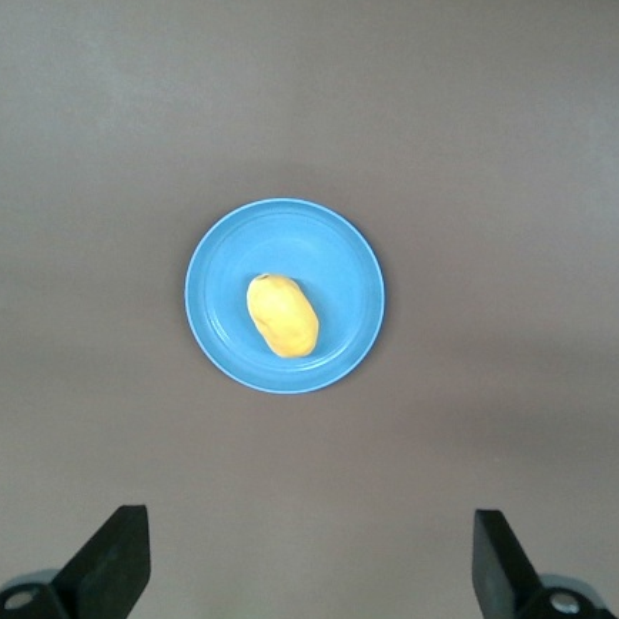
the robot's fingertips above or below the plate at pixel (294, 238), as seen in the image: Below
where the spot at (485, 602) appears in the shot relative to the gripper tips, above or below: Below
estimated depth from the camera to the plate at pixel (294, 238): 0.555 m
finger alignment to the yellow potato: Left: 0.050 m, up: 0.021 m
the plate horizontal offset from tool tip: Left: 0.044 m
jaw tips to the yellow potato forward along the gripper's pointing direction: 0.363 m
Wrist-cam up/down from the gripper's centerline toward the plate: Up
